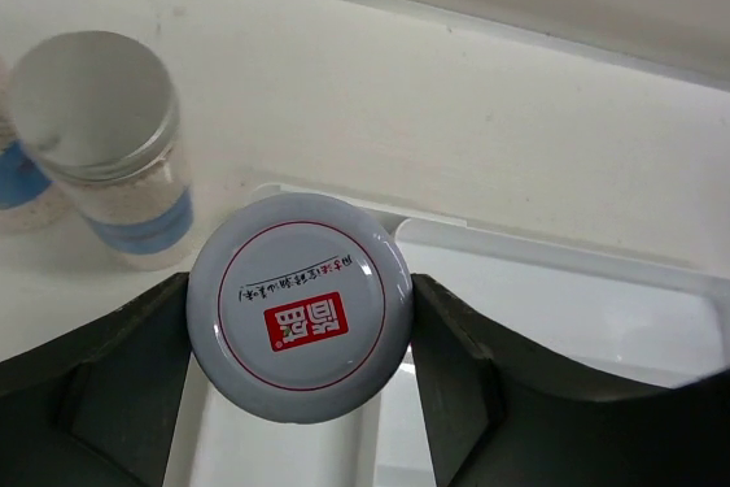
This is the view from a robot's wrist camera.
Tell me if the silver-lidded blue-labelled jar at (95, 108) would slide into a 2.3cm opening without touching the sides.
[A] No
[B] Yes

A

